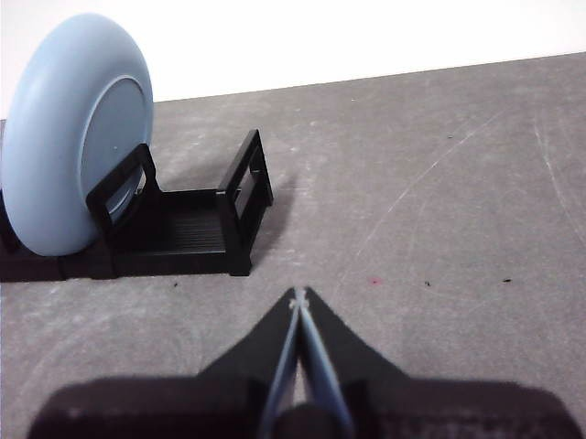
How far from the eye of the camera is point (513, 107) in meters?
0.527

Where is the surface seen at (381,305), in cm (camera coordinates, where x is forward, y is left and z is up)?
(28.2, -5.5, -6.0)

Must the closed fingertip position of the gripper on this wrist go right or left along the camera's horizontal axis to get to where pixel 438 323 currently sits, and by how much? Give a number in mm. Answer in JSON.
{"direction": "right", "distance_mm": 88}

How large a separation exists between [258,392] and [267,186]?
350 mm

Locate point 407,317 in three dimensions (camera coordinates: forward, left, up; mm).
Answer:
(270, -70, -65)

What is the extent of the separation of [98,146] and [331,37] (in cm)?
51.5

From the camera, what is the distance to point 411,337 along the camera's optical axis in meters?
0.257

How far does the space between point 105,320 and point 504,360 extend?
270mm

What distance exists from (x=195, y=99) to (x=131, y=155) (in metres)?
0.428

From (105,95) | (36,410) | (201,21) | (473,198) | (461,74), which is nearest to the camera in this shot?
(36,410)

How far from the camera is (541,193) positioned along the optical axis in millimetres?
363

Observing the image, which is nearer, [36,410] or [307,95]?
[36,410]

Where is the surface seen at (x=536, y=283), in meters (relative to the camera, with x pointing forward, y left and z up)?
(0.279, -0.159, -0.044)

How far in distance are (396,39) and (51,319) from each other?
647mm

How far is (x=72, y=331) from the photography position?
30.3 cm

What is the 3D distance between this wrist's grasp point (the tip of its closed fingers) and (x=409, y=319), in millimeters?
158

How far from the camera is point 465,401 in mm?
54

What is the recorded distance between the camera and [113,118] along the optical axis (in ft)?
1.068

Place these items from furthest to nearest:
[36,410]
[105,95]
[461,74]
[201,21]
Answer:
[201,21] → [461,74] → [105,95] → [36,410]

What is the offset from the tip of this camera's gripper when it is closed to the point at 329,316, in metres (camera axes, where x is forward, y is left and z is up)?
(-0.027, -0.008, 0.000)

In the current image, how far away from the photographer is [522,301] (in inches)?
10.56

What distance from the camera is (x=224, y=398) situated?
5.4cm

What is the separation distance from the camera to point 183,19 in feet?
2.356

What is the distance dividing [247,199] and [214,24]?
49.6cm

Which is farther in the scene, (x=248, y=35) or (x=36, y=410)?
(x=248, y=35)

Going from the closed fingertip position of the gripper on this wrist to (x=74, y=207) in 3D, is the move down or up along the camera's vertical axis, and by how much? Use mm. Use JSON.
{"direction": "up", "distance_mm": 34}

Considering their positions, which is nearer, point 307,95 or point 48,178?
point 48,178
